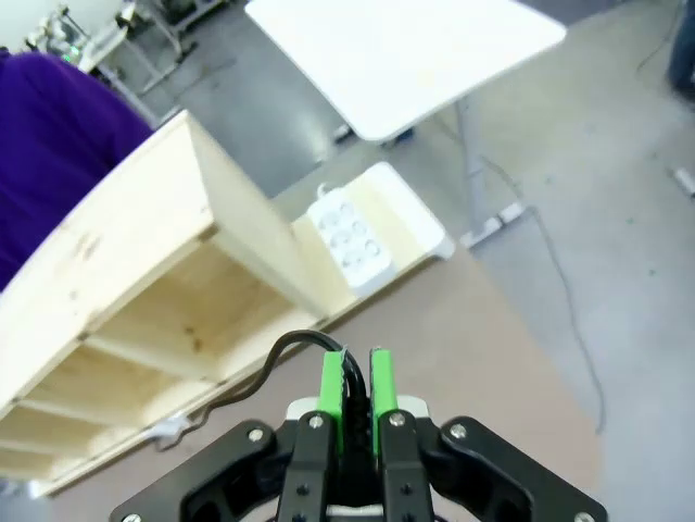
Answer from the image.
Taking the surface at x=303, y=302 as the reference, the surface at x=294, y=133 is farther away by 1.77 m.
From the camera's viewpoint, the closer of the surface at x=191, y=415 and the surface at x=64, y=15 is the surface at x=191, y=415.
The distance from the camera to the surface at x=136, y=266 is 0.35 m.
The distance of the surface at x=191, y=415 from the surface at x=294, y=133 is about 1.96 m.
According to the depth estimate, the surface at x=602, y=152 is 1.52 m from the camera.
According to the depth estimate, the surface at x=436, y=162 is 1.83 m from the camera.
